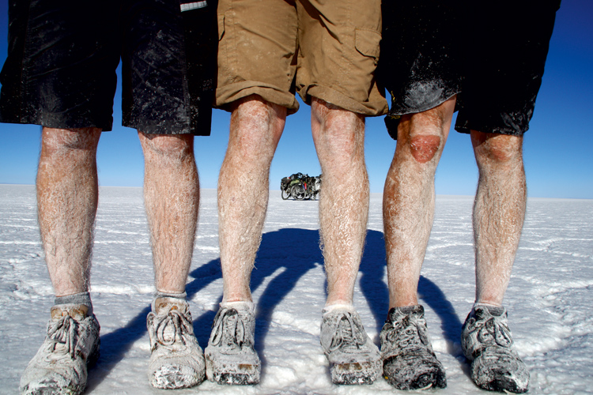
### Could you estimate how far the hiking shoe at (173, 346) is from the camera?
817 mm

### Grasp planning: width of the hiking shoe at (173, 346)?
93 mm

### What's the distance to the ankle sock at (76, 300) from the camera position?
876 mm

